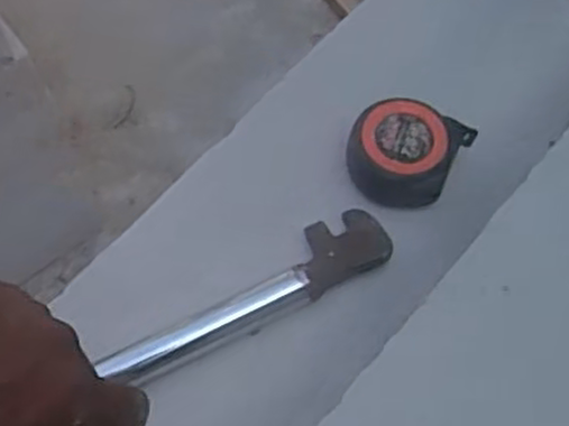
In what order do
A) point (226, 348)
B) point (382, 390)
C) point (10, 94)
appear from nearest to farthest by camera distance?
point (382, 390), point (226, 348), point (10, 94)

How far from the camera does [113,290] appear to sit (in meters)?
0.560

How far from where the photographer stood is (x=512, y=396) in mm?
427

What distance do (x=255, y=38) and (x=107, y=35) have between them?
9.23 inches

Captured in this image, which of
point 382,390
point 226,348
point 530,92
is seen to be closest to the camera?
point 382,390

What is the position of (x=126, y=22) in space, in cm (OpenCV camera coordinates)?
(-25.2, -30.3, 131.1)

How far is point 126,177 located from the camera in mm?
1157

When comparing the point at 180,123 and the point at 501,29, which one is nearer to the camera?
the point at 501,29

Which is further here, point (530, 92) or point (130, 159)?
point (130, 159)

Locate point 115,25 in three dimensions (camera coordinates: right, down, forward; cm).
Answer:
(-26.9, -29.8, 130.6)

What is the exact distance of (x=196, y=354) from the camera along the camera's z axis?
0.518 meters

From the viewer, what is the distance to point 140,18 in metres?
1.317

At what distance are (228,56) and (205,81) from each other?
58mm

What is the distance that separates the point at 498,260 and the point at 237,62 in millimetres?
865

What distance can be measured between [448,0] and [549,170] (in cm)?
22.8

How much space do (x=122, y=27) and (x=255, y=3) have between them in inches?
8.41

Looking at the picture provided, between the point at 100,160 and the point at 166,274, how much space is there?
0.637 meters

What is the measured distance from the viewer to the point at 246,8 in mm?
1318

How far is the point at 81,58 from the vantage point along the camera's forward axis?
4.115 feet

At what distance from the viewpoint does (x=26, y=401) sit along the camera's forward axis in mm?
321

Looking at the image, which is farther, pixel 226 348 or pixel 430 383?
pixel 226 348

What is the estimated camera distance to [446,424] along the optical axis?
417 mm

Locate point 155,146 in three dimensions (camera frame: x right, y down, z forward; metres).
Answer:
(-0.185, -0.096, 1.178)
